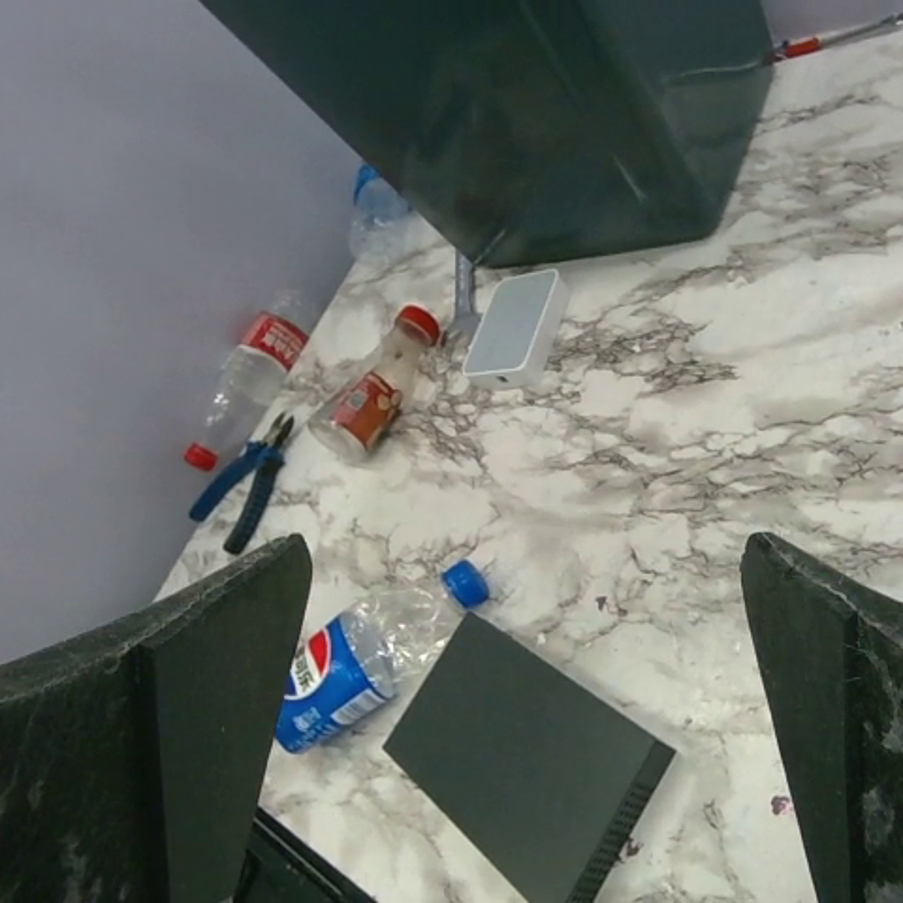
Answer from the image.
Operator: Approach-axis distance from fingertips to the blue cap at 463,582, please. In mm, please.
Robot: 170
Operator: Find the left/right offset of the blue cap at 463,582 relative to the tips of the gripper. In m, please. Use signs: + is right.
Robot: -0.05
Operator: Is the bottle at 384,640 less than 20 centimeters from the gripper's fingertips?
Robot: No
